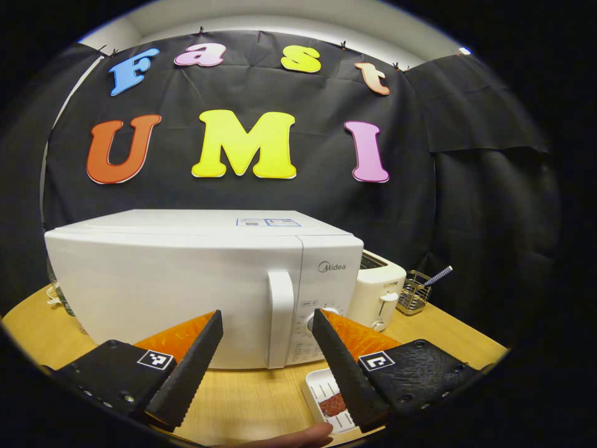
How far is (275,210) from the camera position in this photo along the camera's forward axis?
0.63 meters

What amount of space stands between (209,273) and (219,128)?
1.969 ft

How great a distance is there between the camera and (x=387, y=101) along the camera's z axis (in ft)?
2.29

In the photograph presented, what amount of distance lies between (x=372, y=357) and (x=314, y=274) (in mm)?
123

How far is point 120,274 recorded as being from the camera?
0.429 ft

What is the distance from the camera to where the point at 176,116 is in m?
0.50

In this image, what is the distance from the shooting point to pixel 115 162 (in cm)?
43.0

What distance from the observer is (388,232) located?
720 millimetres

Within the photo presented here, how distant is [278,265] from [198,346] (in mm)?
109

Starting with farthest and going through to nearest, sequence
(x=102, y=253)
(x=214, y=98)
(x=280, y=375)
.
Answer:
(x=214, y=98) > (x=280, y=375) > (x=102, y=253)

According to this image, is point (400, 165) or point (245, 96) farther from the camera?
point (400, 165)

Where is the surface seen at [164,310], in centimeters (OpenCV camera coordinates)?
(-13.3, 10.1, 15.0)

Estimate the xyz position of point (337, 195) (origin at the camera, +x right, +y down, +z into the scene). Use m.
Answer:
(0.135, -0.112, 0.667)

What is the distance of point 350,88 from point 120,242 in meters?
0.97

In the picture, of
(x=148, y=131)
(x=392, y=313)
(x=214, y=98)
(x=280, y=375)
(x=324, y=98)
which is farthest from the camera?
(x=324, y=98)

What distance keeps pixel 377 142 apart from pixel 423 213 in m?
0.40

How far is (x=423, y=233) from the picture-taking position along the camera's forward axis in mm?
780

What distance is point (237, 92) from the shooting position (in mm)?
555

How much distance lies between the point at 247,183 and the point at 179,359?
592 mm

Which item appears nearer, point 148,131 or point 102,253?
point 102,253

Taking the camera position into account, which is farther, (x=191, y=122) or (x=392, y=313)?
(x=191, y=122)

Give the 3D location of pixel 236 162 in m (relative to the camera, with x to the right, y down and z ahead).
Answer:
(-0.195, -0.224, 0.585)

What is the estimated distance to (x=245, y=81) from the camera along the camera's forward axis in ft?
1.83
